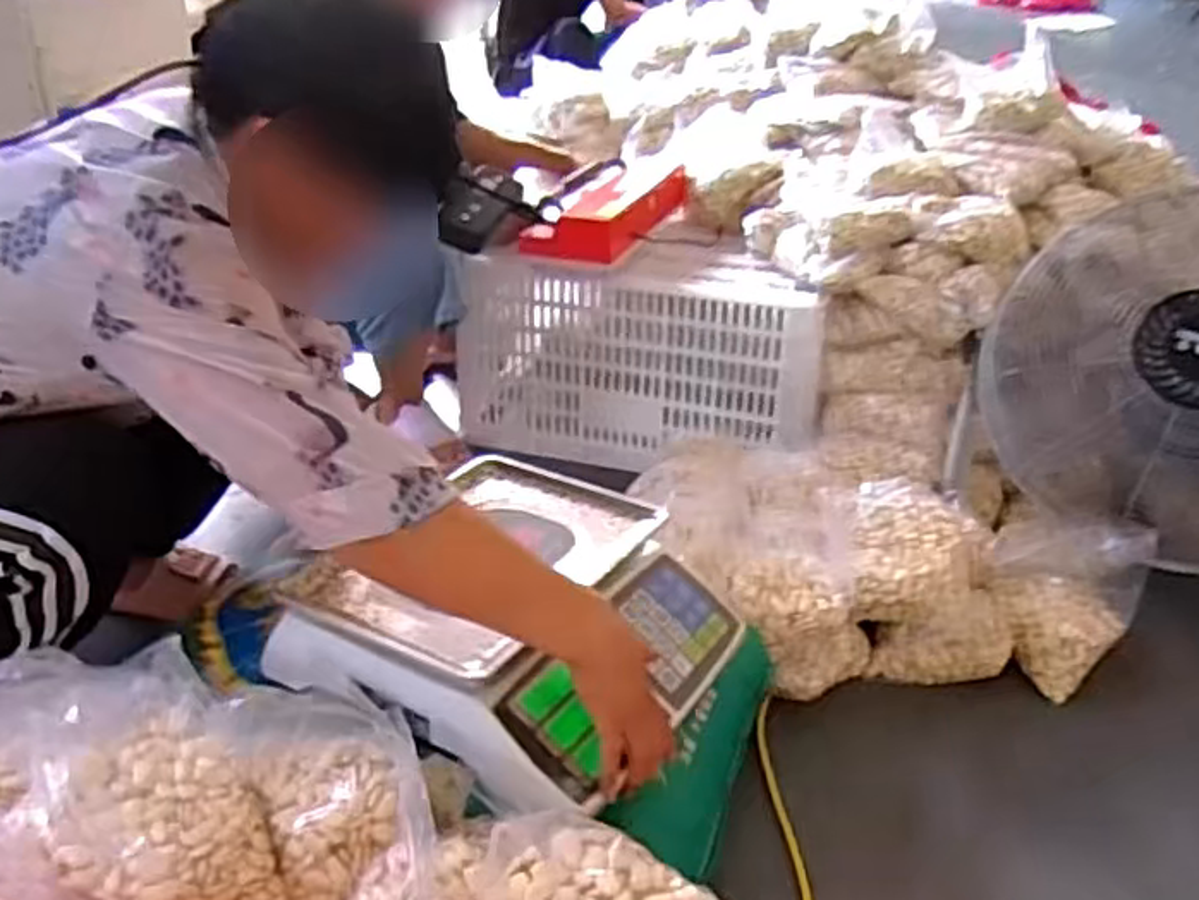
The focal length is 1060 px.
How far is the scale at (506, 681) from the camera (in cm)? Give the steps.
Endpoints: (265, 668), (744, 625)
True size ~ 46.0 cm
Size in the image = sqrt((744 - 265)**2 + (668 - 625)**2) = 481 px
Distance from the camera = focal length * true size / size in the image = 1060 * 46.0 / 481 = 101.4 cm
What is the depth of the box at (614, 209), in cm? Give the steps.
Endpoints: (545, 258), (680, 165)
True size ~ 26.6 cm
Size in the image = sqrt((680 - 545)**2 + (258 - 165)**2) = 164 px
Distance from the camera = focal length * true size / size in the image = 1060 * 26.6 / 164 = 171.9 cm
